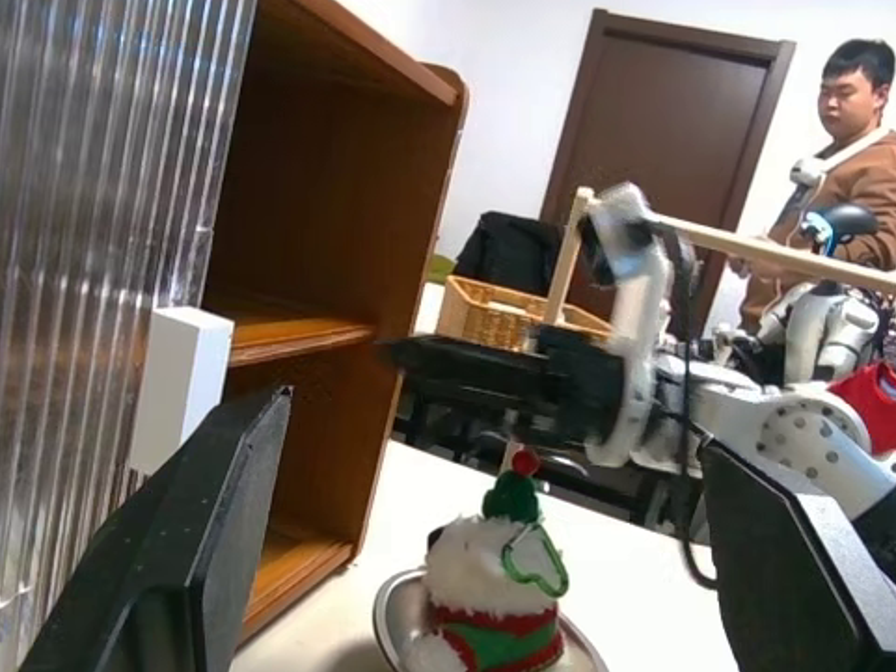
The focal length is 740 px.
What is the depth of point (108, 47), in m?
0.20
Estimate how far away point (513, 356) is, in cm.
35.8
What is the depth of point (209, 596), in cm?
7.2
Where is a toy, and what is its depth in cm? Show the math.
Location: (498, 579)
Edge pixels: (428, 599), (567, 589)
Span in the image = sqrt((567 - 428)^2 + (599 - 589)^2) = 139 px
Real span: about 7.2 cm
Depth = focal length * real span / span in the image = 740 * 7.2 / 139 = 38.3 cm
